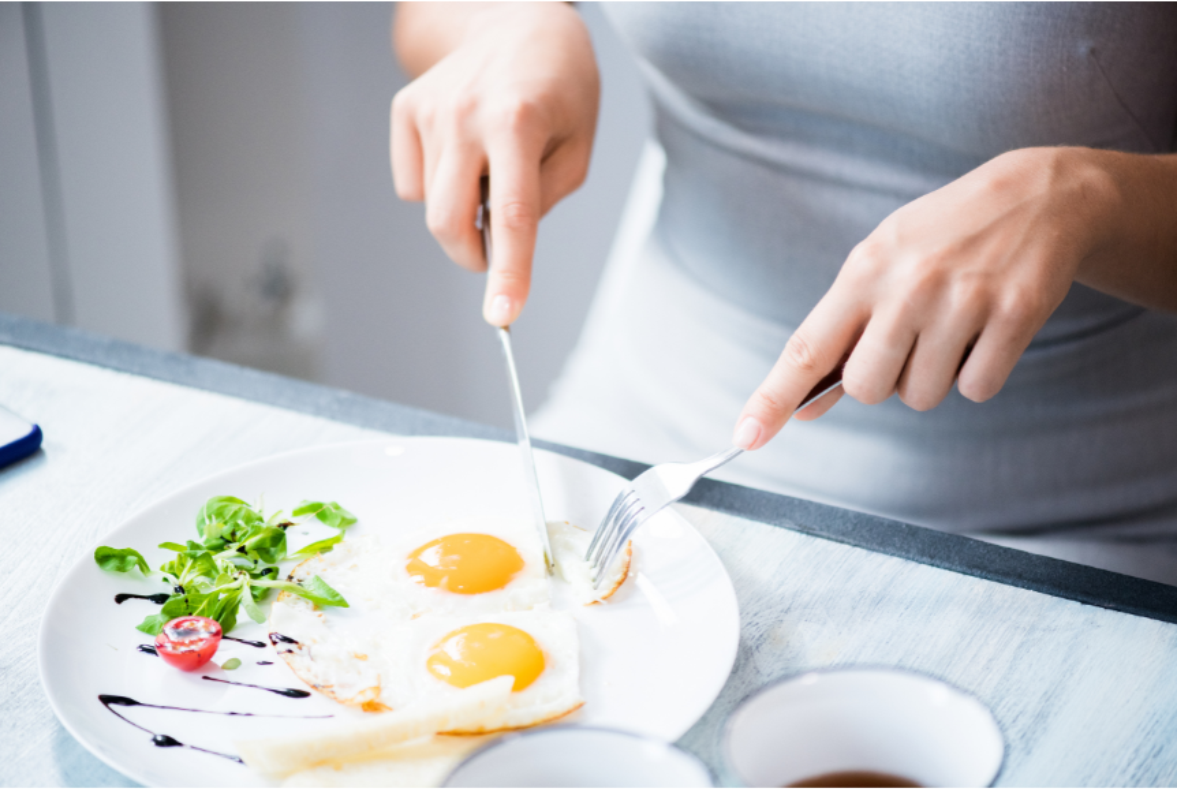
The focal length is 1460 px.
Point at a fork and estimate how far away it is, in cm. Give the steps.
Pixel: (667, 492)
Opposite edges: (585, 555), (844, 361)
Size in pixels = sqrt((844 - 585)**2 + (555 - 361)**2) = 324 px
True size ~ 12.9 cm
Depth = focal length * true size / size in pixels = 1460 * 12.9 / 324 = 58.1 cm
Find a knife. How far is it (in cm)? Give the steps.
Pixel: (518, 398)
Opposite edges: (482, 179), (548, 572)
Size in pixels = sqrt((548 - 482)**2 + (572 - 179)**2) = 399 px
True size ~ 16.7 cm
Depth = focal length * true size / size in pixels = 1460 * 16.7 / 399 = 61.1 cm
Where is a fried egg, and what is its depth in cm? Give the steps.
Pixel: (440, 661)
Opposite edges: (276, 647), (579, 669)
Size in pixels = sqrt((579 - 276)**2 + (669 - 647)**2) = 304 px
True size ~ 11.1 cm
Depth = focal length * true size / size in pixels = 1460 * 11.1 / 304 = 53.3 cm
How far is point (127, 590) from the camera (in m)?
0.558
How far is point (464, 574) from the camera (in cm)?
57.4
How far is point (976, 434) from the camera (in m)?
0.779
